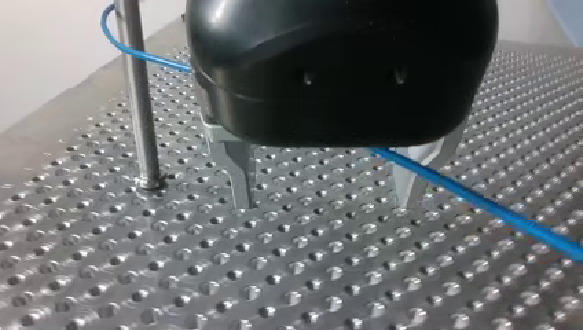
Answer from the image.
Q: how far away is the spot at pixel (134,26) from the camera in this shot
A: 21.5 cm
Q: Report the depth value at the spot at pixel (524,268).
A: 23.1 cm
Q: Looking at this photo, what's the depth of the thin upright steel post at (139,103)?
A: 23.6 cm
